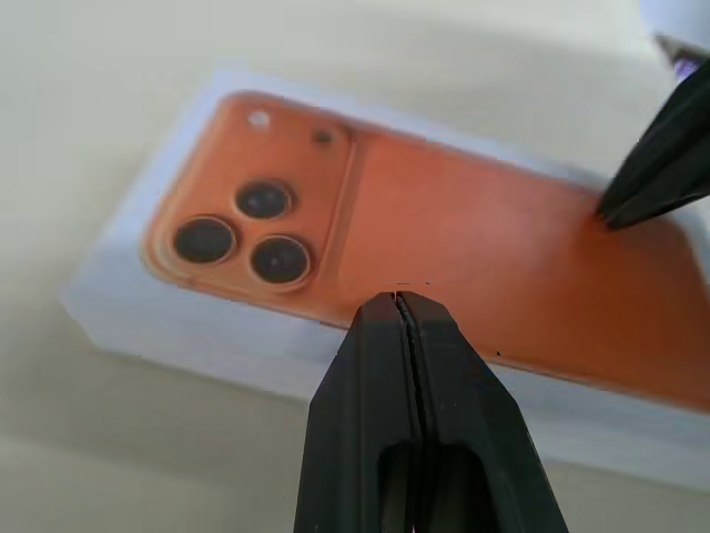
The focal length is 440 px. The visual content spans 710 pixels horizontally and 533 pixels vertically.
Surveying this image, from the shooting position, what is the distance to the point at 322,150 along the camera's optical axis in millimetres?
122

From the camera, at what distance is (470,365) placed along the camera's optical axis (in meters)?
0.068

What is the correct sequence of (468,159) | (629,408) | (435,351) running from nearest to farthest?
(435,351) → (629,408) → (468,159)

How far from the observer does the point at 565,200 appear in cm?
13.1

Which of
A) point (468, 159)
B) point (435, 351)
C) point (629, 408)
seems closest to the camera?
point (435, 351)

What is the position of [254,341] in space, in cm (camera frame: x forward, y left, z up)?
(9.4, 2.2, -1.6)

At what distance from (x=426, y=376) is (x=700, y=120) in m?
0.111

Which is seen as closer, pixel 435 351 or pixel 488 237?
pixel 435 351

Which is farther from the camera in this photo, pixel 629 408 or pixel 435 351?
pixel 629 408

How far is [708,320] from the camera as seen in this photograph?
0.117 metres

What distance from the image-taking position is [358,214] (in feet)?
0.375

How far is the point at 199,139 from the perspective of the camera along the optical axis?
0.119 meters

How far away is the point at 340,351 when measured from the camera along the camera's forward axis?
0.244 ft

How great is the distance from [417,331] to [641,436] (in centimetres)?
6.5

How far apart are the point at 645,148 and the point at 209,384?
0.134 metres

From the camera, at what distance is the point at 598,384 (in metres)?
0.097

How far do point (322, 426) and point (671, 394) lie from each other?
8.7 centimetres

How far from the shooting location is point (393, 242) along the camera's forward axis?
11.2 centimetres

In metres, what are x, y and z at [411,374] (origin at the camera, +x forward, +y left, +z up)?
(0.066, -0.008, -0.016)

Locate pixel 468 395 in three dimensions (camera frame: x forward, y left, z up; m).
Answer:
(0.063, -0.017, -0.019)

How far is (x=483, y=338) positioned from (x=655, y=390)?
0.137 feet
